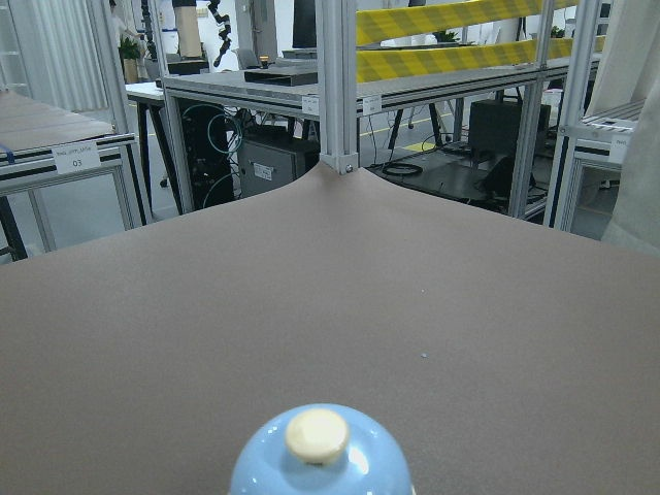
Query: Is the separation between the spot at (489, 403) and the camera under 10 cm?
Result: nope
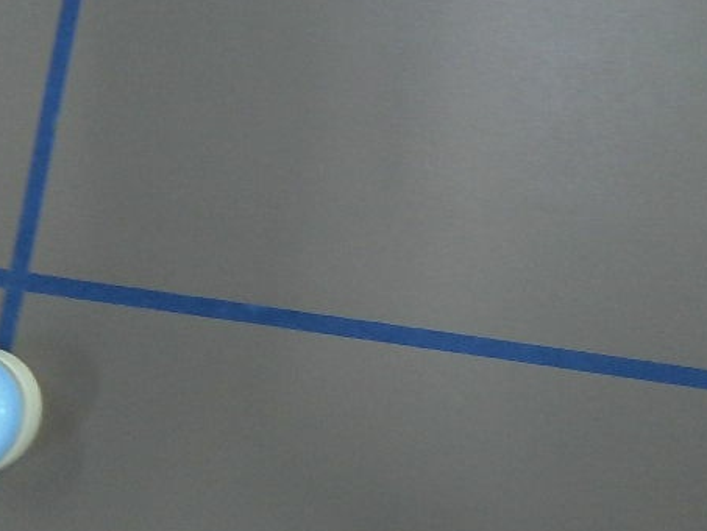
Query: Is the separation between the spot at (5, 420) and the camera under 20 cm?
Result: nope
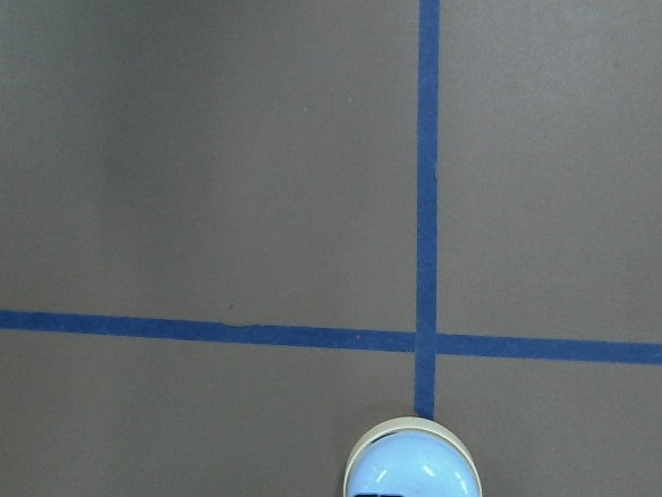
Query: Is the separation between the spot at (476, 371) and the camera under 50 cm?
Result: yep
